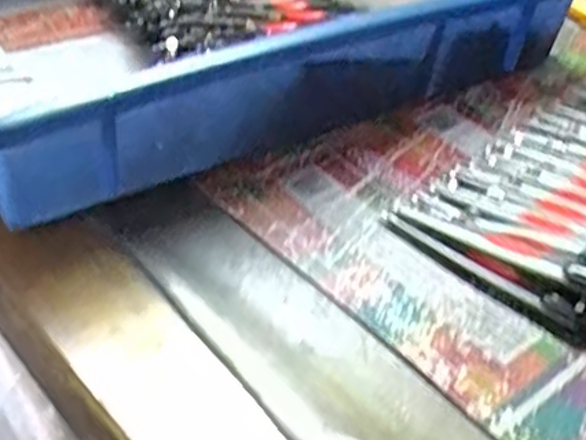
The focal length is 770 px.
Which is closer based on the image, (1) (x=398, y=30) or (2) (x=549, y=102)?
(1) (x=398, y=30)

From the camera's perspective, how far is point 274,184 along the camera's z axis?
1.396 feet

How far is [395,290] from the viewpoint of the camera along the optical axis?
0.375 metres

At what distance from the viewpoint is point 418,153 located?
0.462m

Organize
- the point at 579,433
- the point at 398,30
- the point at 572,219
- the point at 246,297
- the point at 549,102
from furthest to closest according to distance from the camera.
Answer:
1. the point at 549,102
2. the point at 398,30
3. the point at 572,219
4. the point at 246,297
5. the point at 579,433

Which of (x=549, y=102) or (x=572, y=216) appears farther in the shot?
(x=549, y=102)

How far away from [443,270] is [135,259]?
0.151 m

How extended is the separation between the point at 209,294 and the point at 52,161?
0.312ft

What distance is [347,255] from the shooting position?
38.8cm

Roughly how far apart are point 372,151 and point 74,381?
224 millimetres

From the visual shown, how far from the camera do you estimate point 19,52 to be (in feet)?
1.611

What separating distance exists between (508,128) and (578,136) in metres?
0.039

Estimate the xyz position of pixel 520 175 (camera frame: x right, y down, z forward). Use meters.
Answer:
(0.123, -0.025, 0.429)

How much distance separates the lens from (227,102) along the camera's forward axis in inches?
15.67

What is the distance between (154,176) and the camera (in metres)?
0.401

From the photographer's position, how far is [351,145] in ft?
1.518

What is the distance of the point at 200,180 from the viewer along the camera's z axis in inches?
16.34

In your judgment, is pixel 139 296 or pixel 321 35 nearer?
pixel 139 296

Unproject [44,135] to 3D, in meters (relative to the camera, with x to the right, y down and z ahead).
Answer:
(-0.111, -0.037, 0.334)

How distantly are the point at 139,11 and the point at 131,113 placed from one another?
17.4cm

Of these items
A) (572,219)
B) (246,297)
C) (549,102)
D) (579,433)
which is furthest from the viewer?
(549,102)

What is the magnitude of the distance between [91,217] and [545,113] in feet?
0.947

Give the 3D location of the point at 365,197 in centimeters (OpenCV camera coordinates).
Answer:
(3.9, -1.3, 42.5)
